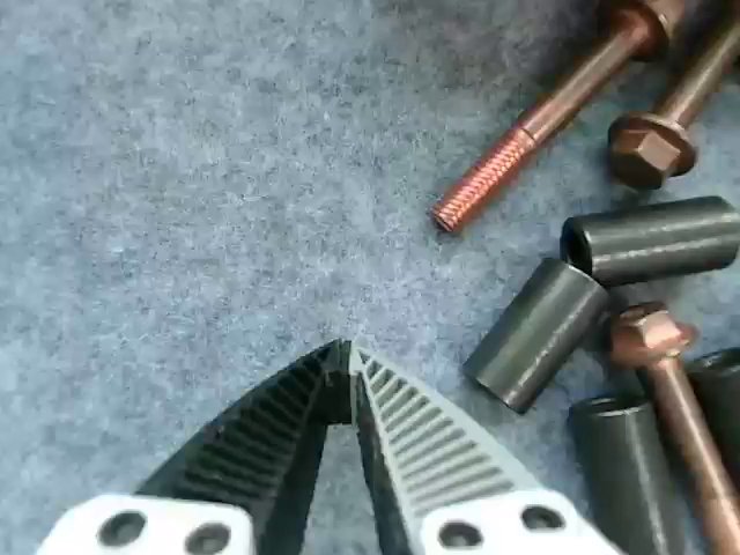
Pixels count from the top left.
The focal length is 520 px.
Operator: Estimate the true distance between the sleeve located at (538, 334) and the threaded bolt located at (538, 121). Answer in m.
Robot: About 0.046 m, straight-line.
Operator: distance camera the point at (186, 123)
Answer in m.
Robot: Approximately 0.126 m.
Operator: How far does the threaded bolt located at (538, 121) lie from the point of view of this shot, in m?
Robot: About 0.115 m from the camera.
